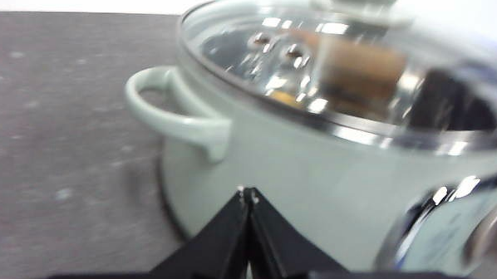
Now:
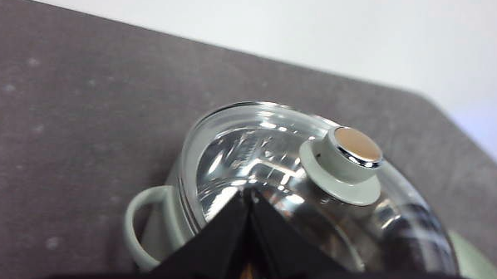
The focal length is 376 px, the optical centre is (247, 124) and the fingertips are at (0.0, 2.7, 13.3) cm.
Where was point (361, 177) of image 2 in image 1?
out of view
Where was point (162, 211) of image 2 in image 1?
[172, 94]
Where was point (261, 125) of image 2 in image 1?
[265, 25]
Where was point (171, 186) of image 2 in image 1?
[175, 66]
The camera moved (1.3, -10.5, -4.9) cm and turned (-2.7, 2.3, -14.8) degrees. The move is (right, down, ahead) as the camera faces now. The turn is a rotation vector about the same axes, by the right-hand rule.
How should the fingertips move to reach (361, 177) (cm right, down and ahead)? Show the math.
In image 1: out of view, so can't triangulate
Estimated depth: about 27.3 cm
Right of the camera = (x - centre x) * depth / focal length = (361 - 247) * 27.3 / 376 = 8.3 cm
Down from the camera = (y - centre y) * depth / focal length = (177 - 124) * 27.3 / 376 = 3.8 cm
Offset = (right, down, depth) - fingertips = (8.3, 3.8, 27.3) - (0.0, 2.7, 13.3) = (8.3, 1.1, 14.0) cm
Would the fingertips close on that exact spot? no
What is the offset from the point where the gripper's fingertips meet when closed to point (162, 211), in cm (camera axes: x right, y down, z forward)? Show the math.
In image 1: (172, 94)
Lens distortion: small
Without the rotation = (172, 94) rotated by (2.7, -2.3, 14.8) degrees = (168, 56)
Parallax in y = 56 - 211 = -155 px
Pixels from centre = 56 - 124 = -68 px
Depth = (focal length * move down - pixels from centre * move ahead) / parallax = (376 * (-10.5) - (-68) * (-4.9)) / (-155) = (-3948 - 333.2) / (-155) = -4281.2 / (-155) = 27.6 cm
Right of the camera = (x - centre x) * depth / focal length = (162 - 247) * 27.6 / 376 = -6.2 cm
Down from the camera = (y - centre y) * depth / focal length = (211 - 124) * 27.6 / 376 = 6.4 cm
Offset = (right, down, depth) - fingertips = (-6.2, 6.4, 27.6) - (0.0, 2.7, 13.3) = (-6.2, 3.7, 14.3) cm
Would the fingertips close on that exact spot? no
